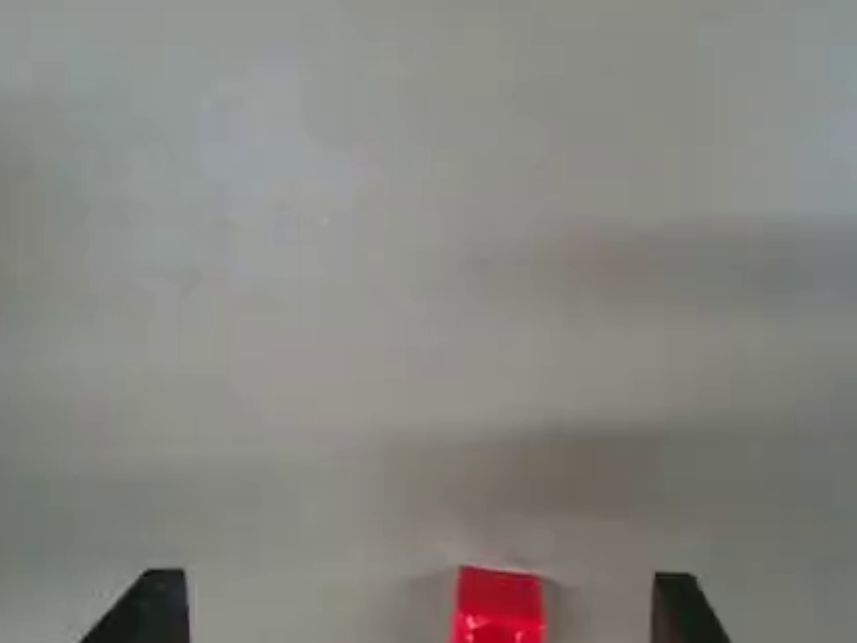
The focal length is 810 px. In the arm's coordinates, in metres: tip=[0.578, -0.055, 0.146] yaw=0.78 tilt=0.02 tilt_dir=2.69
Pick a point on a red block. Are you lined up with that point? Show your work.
Red block: pixel (498, 604)
Where the gripper would land: (454, 421)
Gap right in the image ≈ 0.017 m
Gap up in the image ≈ -0.060 m
Image right, in the arm's axes = (cos(yaw), sin(yaw)) = (cos(0.78), sin(0.78)) = (0.711, 0.703)
Image up, in the arm's axes = (-sin(yaw), cos(yaw)) = (-0.703, 0.711)
Move = gap right · image right + gap up · image up = 0.017 · (0.711, 0.703) + (-0.060) · (-0.703, 0.711) = (0.054, -0.031) m
New position = tip + move = (0.578, -0.055) + (0.054, -0.031) = (0.632, -0.086) m
Length of the move = √(0.054² + (-0.031)²) = 0.062 m
Lined up (within 0.02 m)? 0.062 ≥ 0.02, so no
